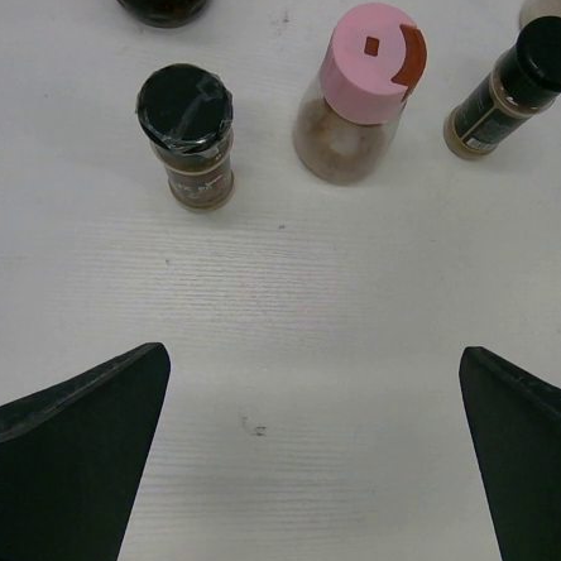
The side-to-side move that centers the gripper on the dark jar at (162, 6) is 0.10 m to the left.
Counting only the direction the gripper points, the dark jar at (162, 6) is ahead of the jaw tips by 0.24 m.
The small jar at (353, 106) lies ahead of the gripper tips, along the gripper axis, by 0.14 m.
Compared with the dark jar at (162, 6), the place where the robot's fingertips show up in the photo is lower.
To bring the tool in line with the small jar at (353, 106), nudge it right.
